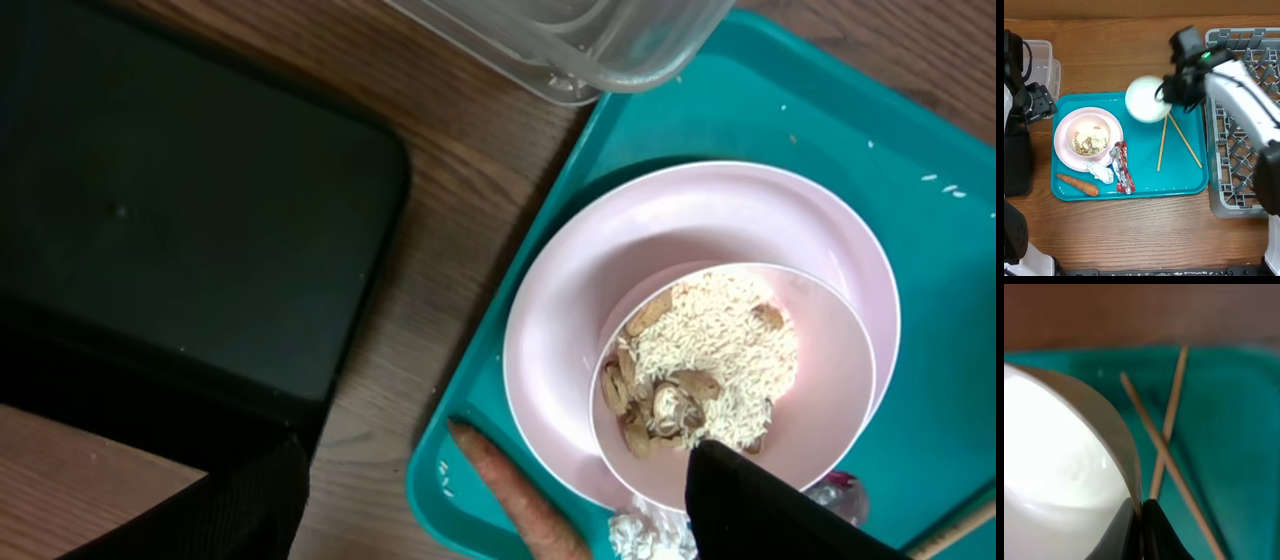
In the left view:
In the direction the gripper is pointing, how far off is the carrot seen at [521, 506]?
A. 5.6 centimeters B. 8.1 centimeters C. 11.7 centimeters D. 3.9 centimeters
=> C
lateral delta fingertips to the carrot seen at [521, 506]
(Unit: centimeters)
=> Right by 1.2 centimeters
